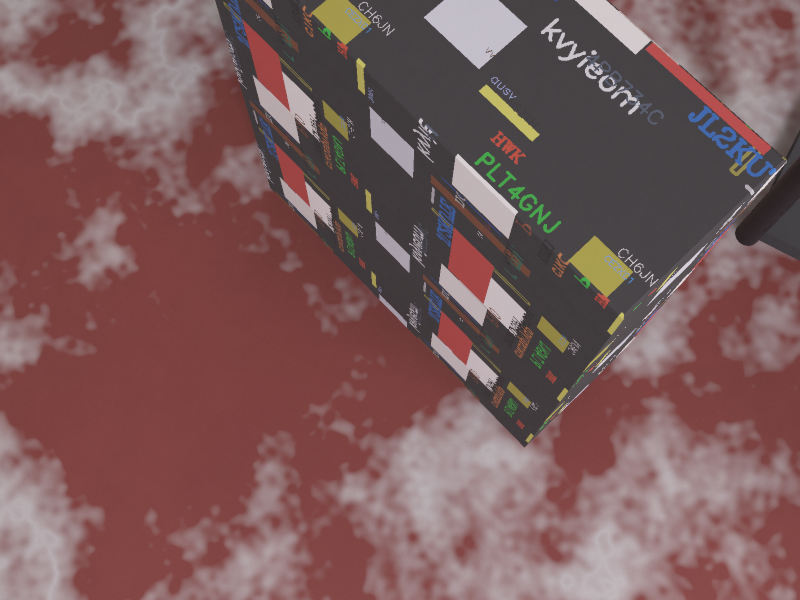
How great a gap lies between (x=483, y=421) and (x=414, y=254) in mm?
119

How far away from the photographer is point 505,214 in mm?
280

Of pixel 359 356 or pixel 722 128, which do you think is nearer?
pixel 722 128

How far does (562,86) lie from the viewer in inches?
11.13

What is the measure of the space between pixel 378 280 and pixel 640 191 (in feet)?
0.653

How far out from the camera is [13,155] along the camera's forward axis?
50.8 cm

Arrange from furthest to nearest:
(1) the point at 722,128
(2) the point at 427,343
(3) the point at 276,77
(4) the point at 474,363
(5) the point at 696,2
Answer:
1. (5) the point at 696,2
2. (2) the point at 427,343
3. (4) the point at 474,363
4. (3) the point at 276,77
5. (1) the point at 722,128

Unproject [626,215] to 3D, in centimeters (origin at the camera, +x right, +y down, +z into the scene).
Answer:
(5.5, -2.1, 27.3)

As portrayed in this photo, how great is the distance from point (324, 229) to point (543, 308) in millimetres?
181

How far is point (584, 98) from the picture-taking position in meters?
0.282

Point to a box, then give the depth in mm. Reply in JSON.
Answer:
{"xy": [497, 174], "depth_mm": 276}

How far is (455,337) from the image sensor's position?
0.424 meters

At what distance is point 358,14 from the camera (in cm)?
28.8

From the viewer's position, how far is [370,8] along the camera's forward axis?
0.946 ft

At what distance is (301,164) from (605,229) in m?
0.174

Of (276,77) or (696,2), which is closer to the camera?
(276,77)

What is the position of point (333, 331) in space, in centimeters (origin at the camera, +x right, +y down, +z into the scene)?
(-2.9, 1.4, 48.6)

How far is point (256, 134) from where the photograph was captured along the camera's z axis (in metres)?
0.444
